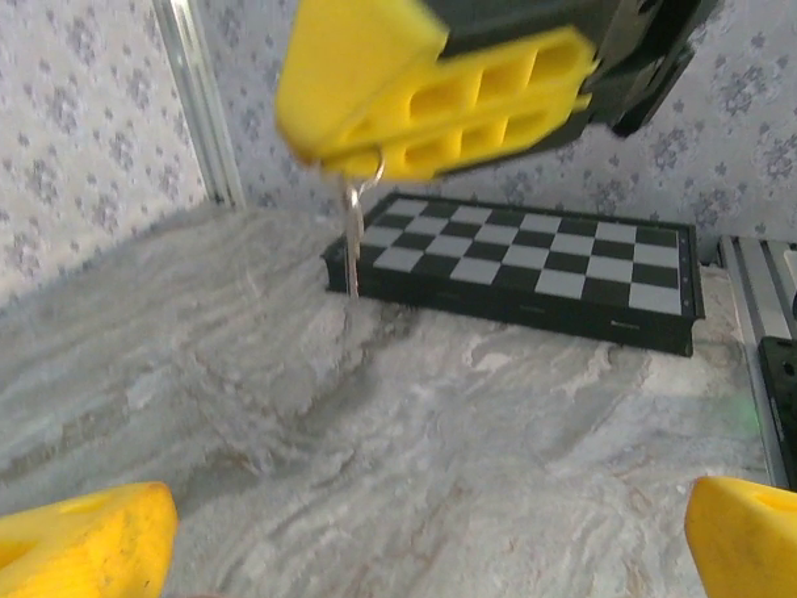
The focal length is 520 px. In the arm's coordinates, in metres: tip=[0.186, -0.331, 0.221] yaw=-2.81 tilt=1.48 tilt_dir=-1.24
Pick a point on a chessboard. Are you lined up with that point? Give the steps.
Chessboard: at (532, 268)
Going straight down, the gripper lands: below the picture
Gap right in the picture ~ 0.104 m
Gap up in the picture ~ 0.373 m
Picture right, in the arm's axes = (cos(yaw), sin(yaw)) = (cos(-2.81), sin(-2.81)) = (-0.946, -0.326)
Picture up, in the arm's axes = (-sin(yaw), cos(yaw)) = (0.326, -0.946)
Move = gap right * picture right + gap up * picture up = 0.104 * (-0.946, -0.326) + 0.373 * (0.326, -0.946) = (0.023, -0.387) m
New position = tip + move = (0.186, -0.331) + (0.023, -0.387) = (0.209, -0.718) m
Distance to move = sqrt(0.023**2 + (-0.387)**2) = 0.388 m
Lined up (within 0.02 m)? 0.388 >= 0.02, so no
